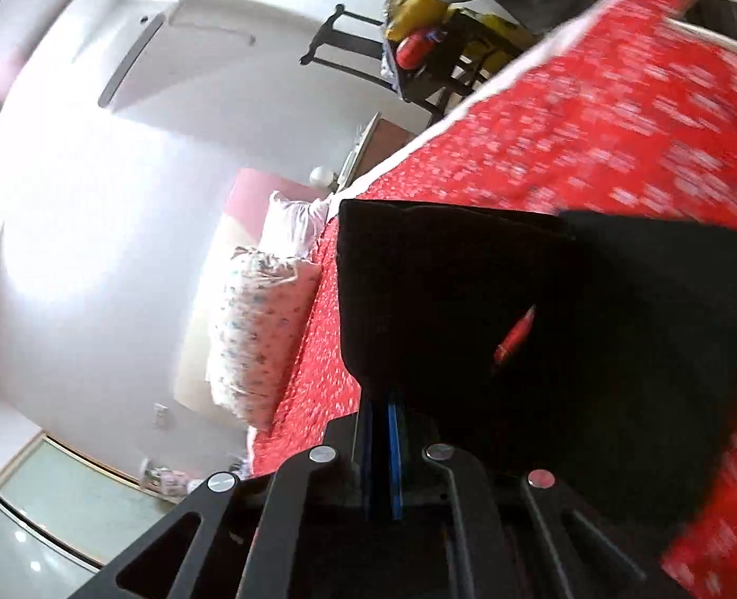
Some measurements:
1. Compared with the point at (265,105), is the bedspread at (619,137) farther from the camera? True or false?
False
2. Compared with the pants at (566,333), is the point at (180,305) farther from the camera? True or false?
True
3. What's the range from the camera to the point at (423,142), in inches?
24.6 inches
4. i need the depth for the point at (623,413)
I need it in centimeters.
11.7 centimeters
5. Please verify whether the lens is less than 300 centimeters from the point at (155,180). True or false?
True
